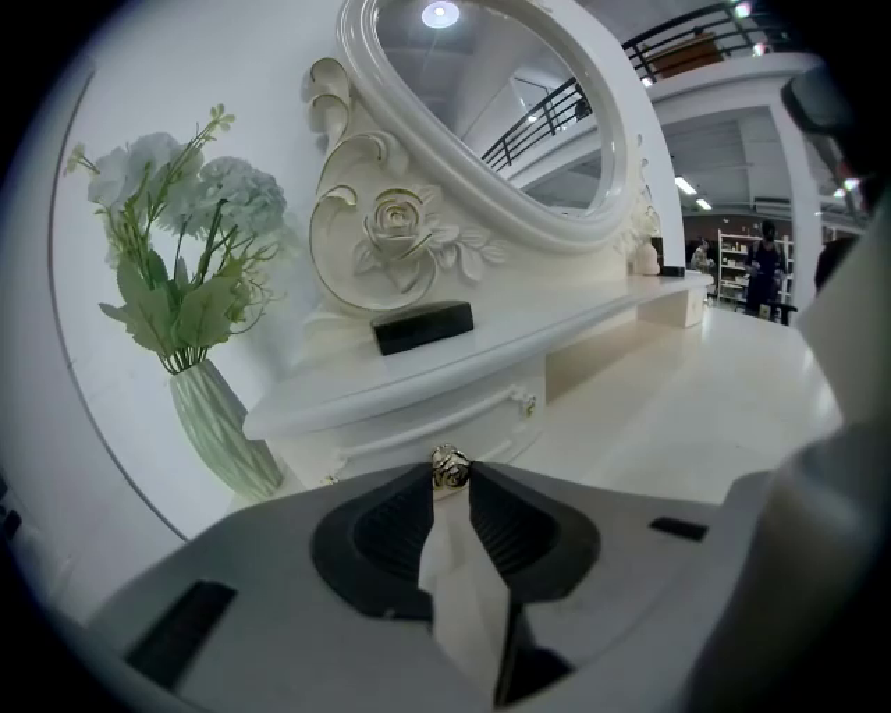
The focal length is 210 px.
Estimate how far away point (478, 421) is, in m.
0.126
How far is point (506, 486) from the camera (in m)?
0.074
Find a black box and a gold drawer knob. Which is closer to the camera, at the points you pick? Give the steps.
Black box: pixel (422, 329), depth ~ 12.5 cm
Gold drawer knob: pixel (448, 468), depth ~ 10.1 cm
Compare the depths: 10.1 < 12.5
Closer to the camera: gold drawer knob
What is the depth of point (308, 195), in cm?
14.6
